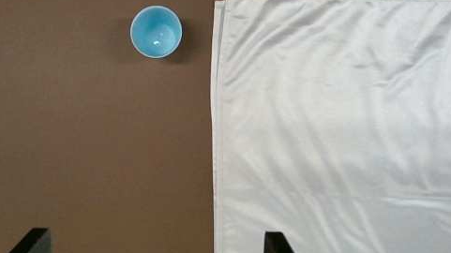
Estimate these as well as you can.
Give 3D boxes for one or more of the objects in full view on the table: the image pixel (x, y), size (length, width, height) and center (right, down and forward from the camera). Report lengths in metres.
- blue cup: [156, 31]; [0.078, 0.072, 0.058]; [-0.109, -0.151, 0.577] m

